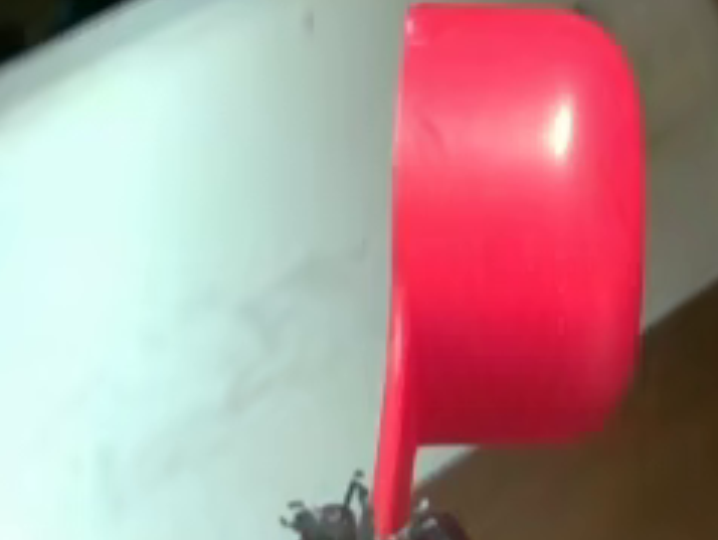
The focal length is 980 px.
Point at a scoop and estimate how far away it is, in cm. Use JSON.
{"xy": [520, 140], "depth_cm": 10.3}
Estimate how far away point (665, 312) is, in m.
0.786
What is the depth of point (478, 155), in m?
0.101
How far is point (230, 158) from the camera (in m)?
0.640
